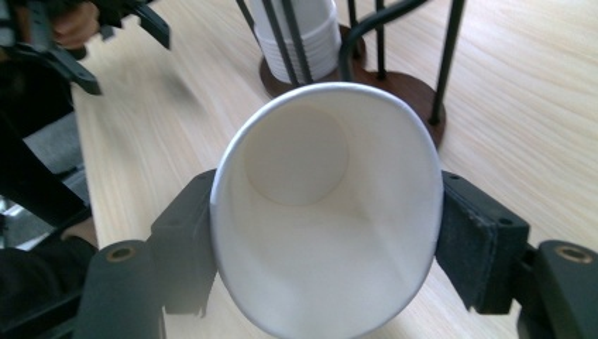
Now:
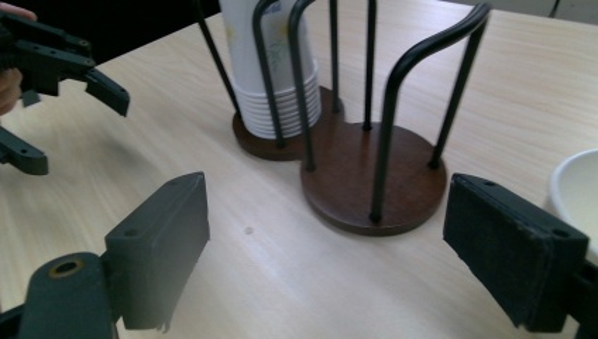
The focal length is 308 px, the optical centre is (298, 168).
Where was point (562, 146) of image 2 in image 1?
[595, 109]
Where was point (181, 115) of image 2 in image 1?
[221, 53]
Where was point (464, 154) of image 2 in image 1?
[476, 111]
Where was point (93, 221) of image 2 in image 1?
[147, 144]
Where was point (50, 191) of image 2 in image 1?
[119, 117]
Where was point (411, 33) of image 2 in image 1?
out of view
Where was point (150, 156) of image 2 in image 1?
[192, 91]
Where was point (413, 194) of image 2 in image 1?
hidden
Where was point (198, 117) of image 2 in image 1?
[234, 56]
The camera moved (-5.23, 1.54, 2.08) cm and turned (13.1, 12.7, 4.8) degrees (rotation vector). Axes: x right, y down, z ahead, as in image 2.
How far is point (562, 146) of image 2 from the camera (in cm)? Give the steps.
Same point in image 1: (595, 109)
Lens distortion: small
Without the rotation = (595, 109) rotated by (-13.1, -12.7, -4.8) degrees = (478, 166)
Parallax in x = 478 - 562 = -84 px
Pixels from centre = 478 - 298 = 180 px
Depth = (focal length * move right - pixels from centre * move ahead) / parallax = (308 * (-5.23) - 180 * 2.08) / (-84) = (-1610.84 - 374.4) / (-84) = -1985.24 / (-84) = 23.6 cm
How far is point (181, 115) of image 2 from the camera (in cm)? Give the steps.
Same point in image 1: (221, 53)
Lens distortion: small
Without the rotation = (221, 53) rotated by (-13.1, -12.7, -4.8) degrees = (143, 132)
Parallax in x = 143 - 181 = -38 px
Pixels from centre = 143 - 298 = -155 px
Depth = (focal length * move right - pixels from centre * move ahead) / parallax = (308 * (-5.23) - (-155) * 2.08) / (-38) = (-1610.84 - (-322.4)) / (-38) = -1288.44 / (-38) = 33.9 cm
